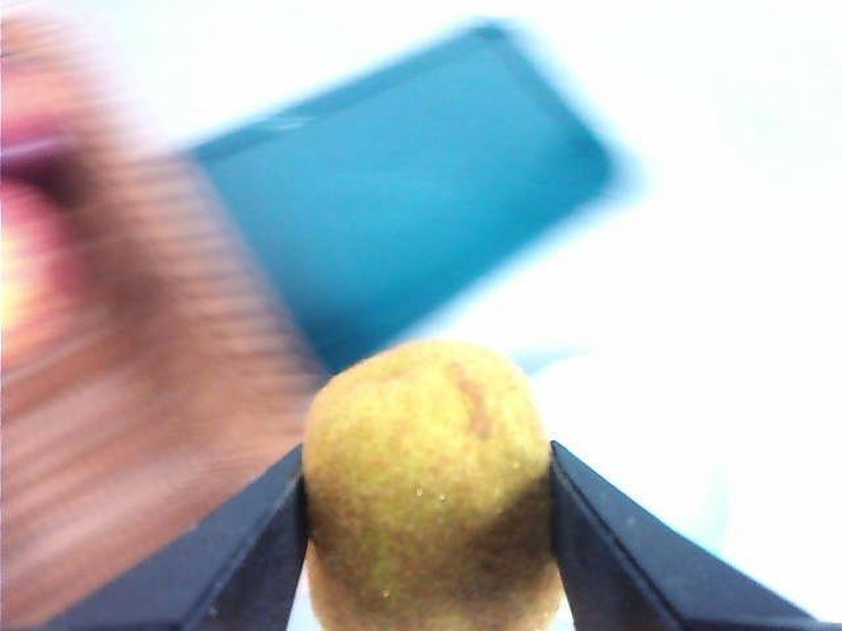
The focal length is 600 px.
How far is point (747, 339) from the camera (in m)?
0.371
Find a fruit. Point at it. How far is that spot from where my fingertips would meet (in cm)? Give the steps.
Where the fingertips would meet: pixel (435, 459), depth ≈ 12.3 cm
Fruit: pixel (428, 447), depth ≈ 10.0 cm
Ahead = object depth - fingertip depth = 10.0 - 12.3 = -2.3 cm
Right of the fingertips ≈ -0.1 cm
Down from the fingertips ≈ -0.8 cm
Straight-line distance = sqrt(ahead^2 + right^2 + down^2) = sqrt((-2.3)^2 + (-0.1)^2 + (-0.8)^2) = 2.4 cm
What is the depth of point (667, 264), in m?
0.378
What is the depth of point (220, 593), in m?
0.078
